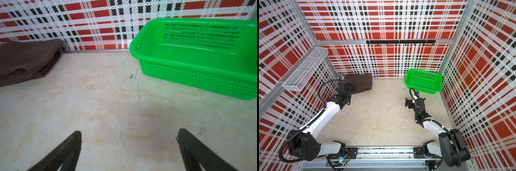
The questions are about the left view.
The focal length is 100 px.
The lateral offset of the green plastic basket at (x=201, y=77) from the gripper fingertips is 7.0 inches right.
Along the gripper's pointing direction, the green plastic basket at (x=201, y=77) lies ahead of the fingertips by 6.4 inches.
